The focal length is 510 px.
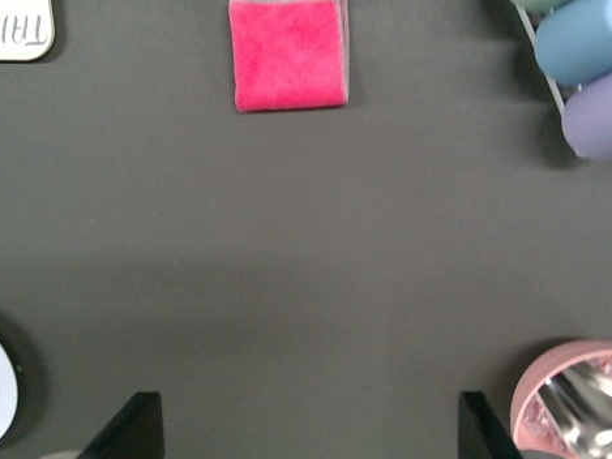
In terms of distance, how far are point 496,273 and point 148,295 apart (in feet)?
1.38

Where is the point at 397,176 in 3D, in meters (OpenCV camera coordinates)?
(0.104, -0.060, 0.569)

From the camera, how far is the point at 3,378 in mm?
642

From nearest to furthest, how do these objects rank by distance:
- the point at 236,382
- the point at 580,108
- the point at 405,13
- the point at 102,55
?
the point at 580,108
the point at 405,13
the point at 102,55
the point at 236,382

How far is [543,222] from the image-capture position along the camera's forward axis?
567 mm

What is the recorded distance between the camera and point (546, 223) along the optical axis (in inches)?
22.34

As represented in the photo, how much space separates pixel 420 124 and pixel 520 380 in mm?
318

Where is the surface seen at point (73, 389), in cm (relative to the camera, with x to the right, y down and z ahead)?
(-30.1, 20.8, 66.8)

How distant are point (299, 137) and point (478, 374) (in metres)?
0.36

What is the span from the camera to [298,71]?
530 millimetres

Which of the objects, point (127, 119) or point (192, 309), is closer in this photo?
point (127, 119)

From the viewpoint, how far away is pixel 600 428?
54.4 centimetres

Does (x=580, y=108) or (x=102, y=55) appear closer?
(x=580, y=108)

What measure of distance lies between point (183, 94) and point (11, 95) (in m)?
0.20

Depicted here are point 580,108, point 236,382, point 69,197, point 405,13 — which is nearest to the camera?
point 580,108

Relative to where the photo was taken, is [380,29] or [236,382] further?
[236,382]

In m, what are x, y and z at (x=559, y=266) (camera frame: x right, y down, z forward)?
(0.299, 0.044, 0.578)

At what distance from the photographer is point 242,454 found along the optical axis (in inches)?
26.32

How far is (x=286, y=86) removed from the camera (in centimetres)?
53.4

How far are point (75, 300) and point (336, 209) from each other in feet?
1.13

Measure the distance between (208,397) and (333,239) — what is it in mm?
265

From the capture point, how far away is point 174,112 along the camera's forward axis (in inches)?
22.56

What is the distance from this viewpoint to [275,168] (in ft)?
1.90
